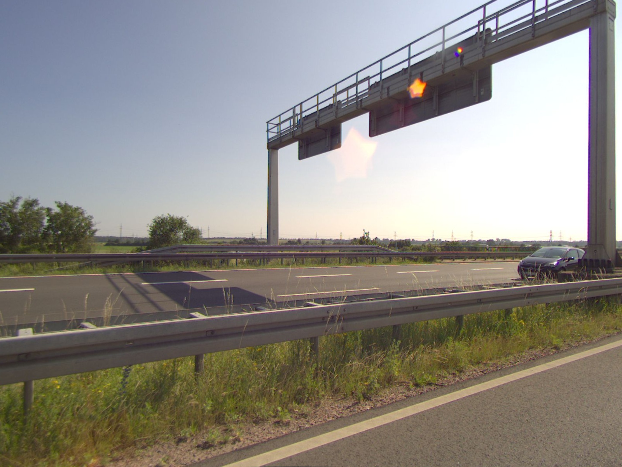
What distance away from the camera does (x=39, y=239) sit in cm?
1938

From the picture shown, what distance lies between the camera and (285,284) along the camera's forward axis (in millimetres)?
12814

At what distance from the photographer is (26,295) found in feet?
30.7

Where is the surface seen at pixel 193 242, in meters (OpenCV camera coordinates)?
(-5.61, 0.42, 17.90)

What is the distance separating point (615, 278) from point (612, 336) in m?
2.61

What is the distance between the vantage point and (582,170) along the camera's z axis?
9.13m

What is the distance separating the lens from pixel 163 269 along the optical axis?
1649 cm

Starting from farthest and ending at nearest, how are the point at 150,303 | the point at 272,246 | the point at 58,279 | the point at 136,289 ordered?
1. the point at 272,246
2. the point at 58,279
3. the point at 136,289
4. the point at 150,303

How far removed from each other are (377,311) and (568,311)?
470 centimetres

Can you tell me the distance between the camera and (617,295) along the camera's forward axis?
8.49 metres

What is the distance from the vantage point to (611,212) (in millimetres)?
9235

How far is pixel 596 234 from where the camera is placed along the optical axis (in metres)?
8.90

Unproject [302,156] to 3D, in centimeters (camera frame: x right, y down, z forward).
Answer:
(-47, -390, 2010)

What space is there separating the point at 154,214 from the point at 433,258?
18.6 m

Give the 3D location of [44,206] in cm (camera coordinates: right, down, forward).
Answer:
(-1501, -145, 2093)

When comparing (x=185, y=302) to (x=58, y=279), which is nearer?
(x=185, y=302)

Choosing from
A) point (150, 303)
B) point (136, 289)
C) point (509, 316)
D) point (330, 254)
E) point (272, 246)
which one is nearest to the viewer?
point (509, 316)

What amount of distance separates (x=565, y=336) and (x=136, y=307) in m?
8.13

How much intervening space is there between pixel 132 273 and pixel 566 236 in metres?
13.9

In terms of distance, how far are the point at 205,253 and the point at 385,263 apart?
34.7 feet

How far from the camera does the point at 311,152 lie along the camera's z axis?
19.3 meters

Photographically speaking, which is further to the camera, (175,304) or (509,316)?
(175,304)

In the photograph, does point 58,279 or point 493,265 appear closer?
point 58,279
